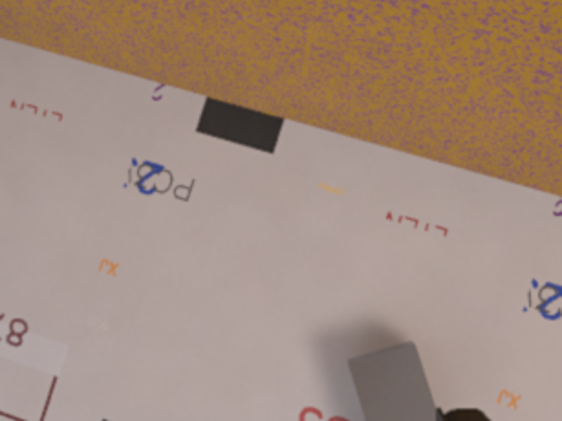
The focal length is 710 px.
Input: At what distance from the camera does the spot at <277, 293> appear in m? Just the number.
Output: 0.322
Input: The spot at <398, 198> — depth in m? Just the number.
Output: 0.322
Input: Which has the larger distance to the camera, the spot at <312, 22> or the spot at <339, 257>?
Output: spot at <339, 257>
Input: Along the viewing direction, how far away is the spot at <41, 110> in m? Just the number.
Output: 0.344
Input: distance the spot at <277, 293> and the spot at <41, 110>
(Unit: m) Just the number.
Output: 0.146
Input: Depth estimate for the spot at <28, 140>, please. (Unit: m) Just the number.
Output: 0.343
